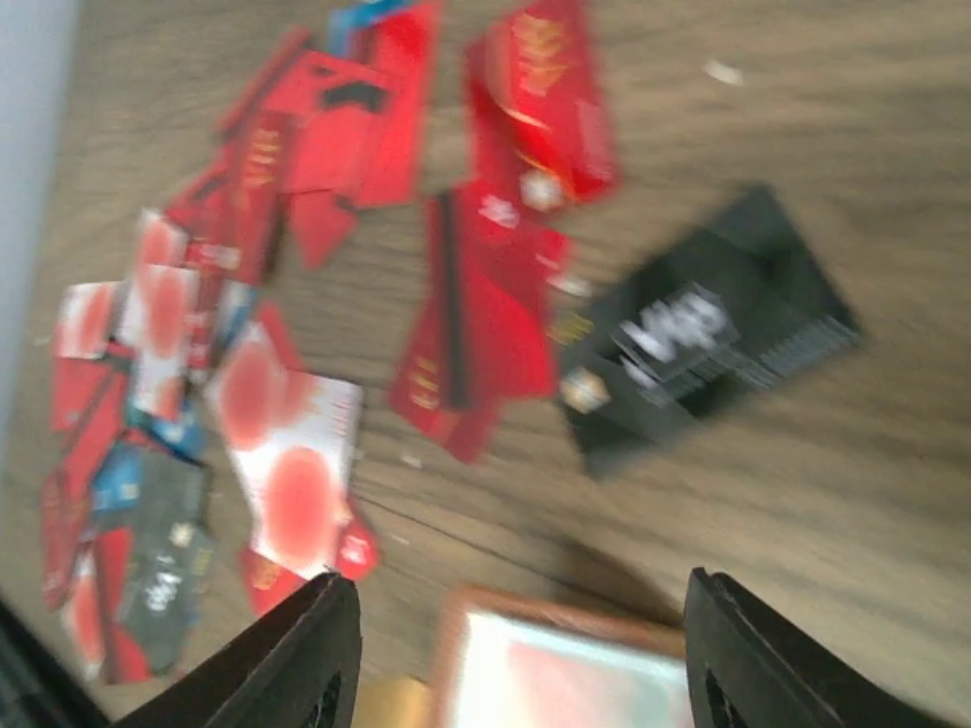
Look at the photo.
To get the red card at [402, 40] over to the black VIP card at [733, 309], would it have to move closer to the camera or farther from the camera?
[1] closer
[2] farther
1
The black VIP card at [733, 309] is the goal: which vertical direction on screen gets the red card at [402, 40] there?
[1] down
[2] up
1
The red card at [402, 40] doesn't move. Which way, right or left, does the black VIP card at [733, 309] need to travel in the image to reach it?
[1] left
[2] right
1
